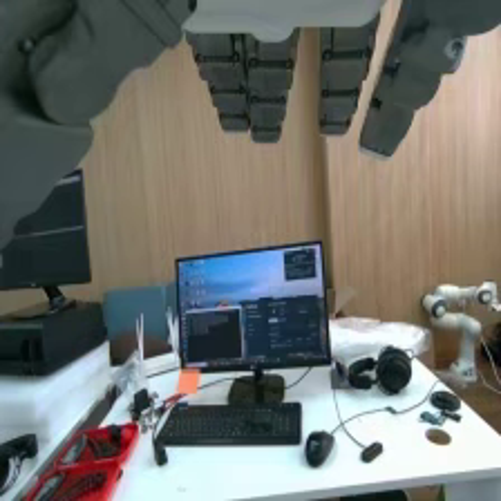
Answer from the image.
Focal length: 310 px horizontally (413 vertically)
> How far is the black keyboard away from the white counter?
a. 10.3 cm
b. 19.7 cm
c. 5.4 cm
b.
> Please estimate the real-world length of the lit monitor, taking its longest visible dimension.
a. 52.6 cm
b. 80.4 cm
a.
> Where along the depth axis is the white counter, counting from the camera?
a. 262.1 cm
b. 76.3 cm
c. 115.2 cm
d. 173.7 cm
b.
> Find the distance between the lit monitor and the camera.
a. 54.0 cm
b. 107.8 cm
b.
